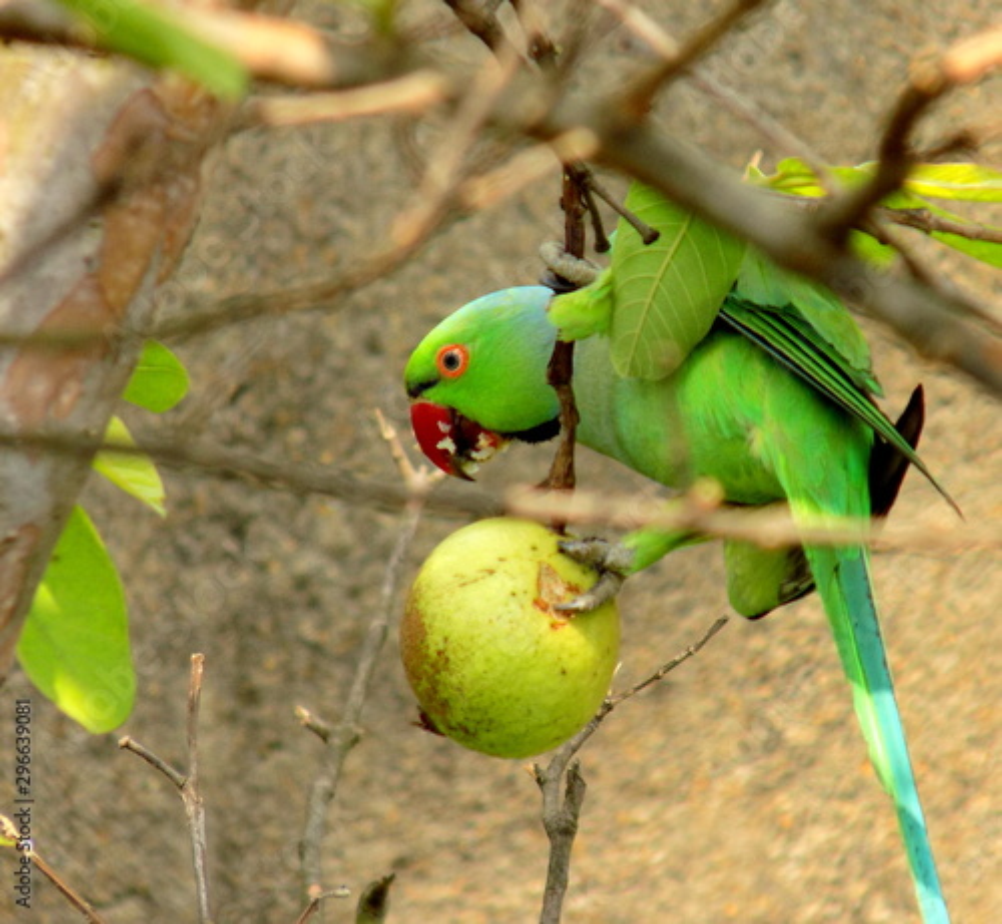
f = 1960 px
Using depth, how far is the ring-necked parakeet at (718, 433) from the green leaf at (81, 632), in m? about 0.197 m
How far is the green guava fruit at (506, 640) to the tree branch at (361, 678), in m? about 0.076 m
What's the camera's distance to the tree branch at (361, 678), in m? about 0.554 m
